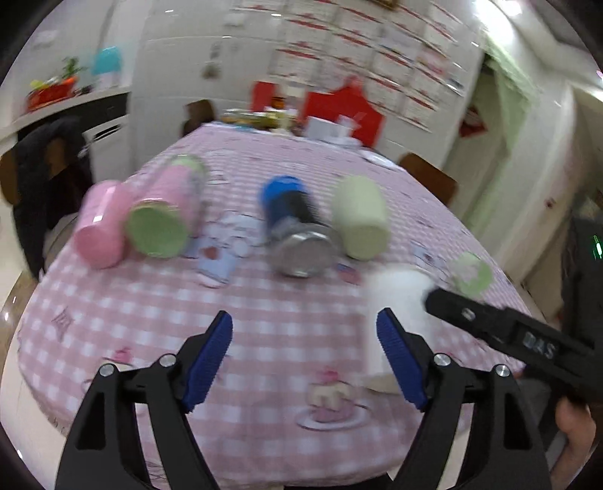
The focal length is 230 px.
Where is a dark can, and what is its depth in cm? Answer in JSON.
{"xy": [302, 245], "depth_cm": 20.0}
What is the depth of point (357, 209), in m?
0.257
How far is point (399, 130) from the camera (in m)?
1.241
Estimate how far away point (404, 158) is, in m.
1.060
